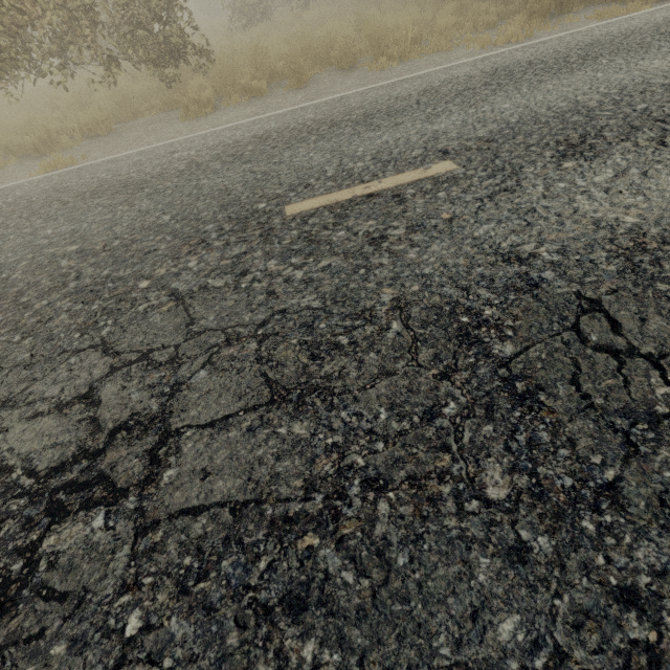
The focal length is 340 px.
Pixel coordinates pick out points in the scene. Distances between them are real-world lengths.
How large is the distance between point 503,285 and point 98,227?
12.0 ft

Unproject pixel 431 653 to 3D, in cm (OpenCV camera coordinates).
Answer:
(29, 96, 101)

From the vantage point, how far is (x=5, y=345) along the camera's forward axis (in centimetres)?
229

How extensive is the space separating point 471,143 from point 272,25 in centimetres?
1412

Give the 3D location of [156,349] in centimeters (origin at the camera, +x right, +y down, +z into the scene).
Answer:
(-108, 9, 202)

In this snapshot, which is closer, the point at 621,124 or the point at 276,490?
the point at 276,490

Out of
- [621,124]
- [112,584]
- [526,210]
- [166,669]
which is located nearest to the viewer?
[166,669]

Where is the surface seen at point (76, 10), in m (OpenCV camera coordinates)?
(-4.39, -5.51, 5.70)

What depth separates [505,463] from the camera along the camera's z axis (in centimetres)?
131

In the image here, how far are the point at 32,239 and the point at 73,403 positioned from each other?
8.69 ft

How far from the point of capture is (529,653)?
0.98m

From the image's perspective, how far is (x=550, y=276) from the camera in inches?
73.3

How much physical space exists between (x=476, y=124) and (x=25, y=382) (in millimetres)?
4313

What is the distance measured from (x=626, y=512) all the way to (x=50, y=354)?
3.04 m

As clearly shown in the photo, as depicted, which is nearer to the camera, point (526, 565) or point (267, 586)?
point (526, 565)

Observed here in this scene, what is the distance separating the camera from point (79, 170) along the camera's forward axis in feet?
16.8

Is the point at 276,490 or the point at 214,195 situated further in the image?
the point at 214,195

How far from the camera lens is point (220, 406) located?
1684 mm

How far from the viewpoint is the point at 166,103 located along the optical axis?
7.74 meters

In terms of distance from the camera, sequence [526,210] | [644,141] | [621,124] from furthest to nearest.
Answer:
[621,124], [644,141], [526,210]

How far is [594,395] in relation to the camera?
55.7 inches

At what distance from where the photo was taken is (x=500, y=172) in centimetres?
266

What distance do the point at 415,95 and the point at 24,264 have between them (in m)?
4.87
